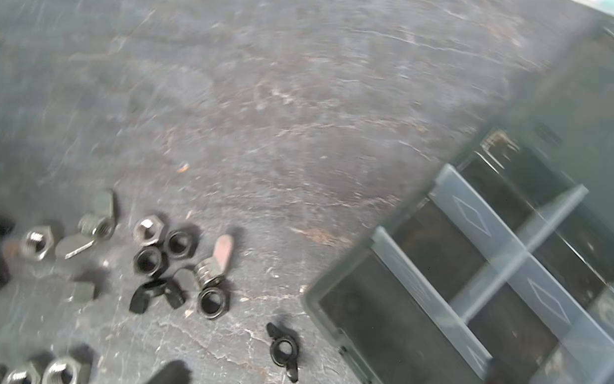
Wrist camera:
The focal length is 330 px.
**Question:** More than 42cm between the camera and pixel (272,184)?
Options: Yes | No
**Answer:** No

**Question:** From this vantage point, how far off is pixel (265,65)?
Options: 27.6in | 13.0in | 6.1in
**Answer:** 13.0in

